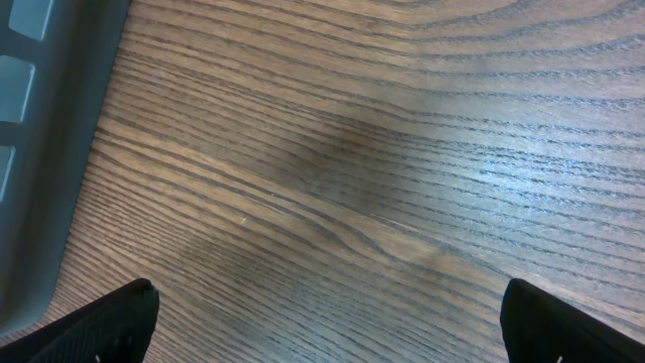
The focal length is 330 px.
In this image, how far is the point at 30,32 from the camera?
0.447ft

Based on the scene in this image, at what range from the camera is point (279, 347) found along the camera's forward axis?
15.9 centimetres

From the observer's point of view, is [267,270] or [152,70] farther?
[152,70]

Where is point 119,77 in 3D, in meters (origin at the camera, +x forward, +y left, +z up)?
(0.189, 0.119, 0.061)

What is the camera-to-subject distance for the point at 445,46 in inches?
5.73

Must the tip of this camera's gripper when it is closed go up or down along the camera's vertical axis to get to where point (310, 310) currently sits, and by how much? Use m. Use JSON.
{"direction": "down", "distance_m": 0.027}

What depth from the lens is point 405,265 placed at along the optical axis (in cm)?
14.6

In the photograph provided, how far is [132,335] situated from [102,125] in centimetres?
15.3

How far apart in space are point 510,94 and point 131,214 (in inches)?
7.91

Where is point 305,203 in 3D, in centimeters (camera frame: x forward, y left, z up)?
(15.8, 0.8, -1.0)

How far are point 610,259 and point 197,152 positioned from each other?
0.629 feet

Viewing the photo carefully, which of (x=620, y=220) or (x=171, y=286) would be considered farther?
(x=171, y=286)

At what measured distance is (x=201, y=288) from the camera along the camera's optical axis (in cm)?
17.1

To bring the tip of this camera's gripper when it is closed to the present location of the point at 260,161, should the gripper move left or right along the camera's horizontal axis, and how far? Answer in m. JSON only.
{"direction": "left", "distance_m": 0.031}

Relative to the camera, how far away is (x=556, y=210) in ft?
0.43

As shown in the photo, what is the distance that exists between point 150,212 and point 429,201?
0.15m

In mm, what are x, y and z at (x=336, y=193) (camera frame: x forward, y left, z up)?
(155, -6, -5)

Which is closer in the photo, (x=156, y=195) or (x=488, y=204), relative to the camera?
(x=488, y=204)

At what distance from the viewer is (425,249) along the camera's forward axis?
0.14m

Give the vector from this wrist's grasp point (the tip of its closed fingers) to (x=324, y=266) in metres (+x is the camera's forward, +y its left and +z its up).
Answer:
(0.060, -0.001, -0.006)

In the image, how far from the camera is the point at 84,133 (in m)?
0.18

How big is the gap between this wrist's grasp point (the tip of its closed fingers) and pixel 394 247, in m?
0.06

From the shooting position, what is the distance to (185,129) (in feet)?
0.58

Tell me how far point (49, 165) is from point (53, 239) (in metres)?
0.05

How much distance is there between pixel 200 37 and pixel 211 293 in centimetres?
13.7
